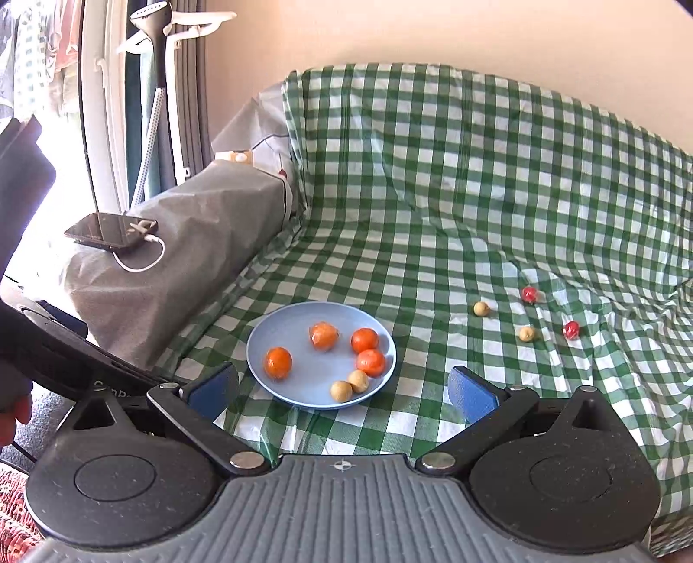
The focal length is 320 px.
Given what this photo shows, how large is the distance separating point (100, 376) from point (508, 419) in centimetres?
16.3

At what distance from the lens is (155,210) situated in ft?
1.438

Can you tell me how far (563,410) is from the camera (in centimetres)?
6.7

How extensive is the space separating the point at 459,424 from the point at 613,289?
577mm

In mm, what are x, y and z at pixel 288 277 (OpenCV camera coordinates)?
(-104, -23, 601)

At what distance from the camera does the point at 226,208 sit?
520mm

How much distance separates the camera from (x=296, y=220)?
729 millimetres

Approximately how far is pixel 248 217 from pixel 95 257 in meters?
0.296

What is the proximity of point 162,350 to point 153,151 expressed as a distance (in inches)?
28.22

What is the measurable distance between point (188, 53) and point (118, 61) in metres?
0.255

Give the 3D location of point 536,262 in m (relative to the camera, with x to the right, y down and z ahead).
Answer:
(0.436, -0.063, 0.643)

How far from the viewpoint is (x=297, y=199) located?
72.5 centimetres

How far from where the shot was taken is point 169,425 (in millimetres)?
69

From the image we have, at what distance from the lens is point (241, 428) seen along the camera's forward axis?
0.336 m

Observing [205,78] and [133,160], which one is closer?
[133,160]

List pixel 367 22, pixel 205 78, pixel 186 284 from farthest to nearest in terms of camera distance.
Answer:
pixel 205 78
pixel 367 22
pixel 186 284

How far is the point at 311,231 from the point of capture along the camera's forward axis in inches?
29.85

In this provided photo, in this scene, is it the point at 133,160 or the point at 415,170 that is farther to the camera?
the point at 133,160

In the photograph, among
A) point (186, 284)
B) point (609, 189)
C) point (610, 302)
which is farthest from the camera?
point (609, 189)

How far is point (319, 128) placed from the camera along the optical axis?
738 mm

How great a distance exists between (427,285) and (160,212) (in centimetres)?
48.8

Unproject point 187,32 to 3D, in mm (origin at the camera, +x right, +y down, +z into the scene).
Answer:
(-420, -690, 582)
